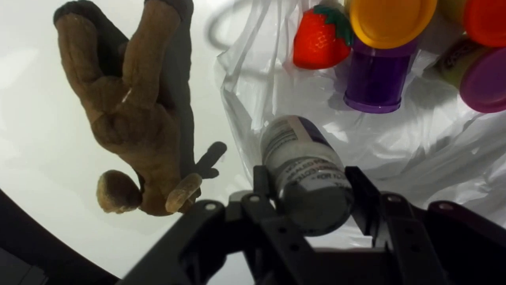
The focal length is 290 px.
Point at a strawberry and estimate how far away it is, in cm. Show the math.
Position in the image: (318, 41)
Edges: (295, 36), (352, 39)
Apparent span = sqrt((352 - 295)**2 + (39 - 36)**2) = 57 px
Actual span ~ 4.1 cm
Depth = focal length * actual span / apparent span = 290 * 4.1 / 57 = 20.9 cm
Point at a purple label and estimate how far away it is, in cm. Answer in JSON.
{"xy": [312, 130], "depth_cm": 18.0}
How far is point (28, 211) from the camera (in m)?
0.400
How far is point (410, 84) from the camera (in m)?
0.253
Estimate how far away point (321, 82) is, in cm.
26.1
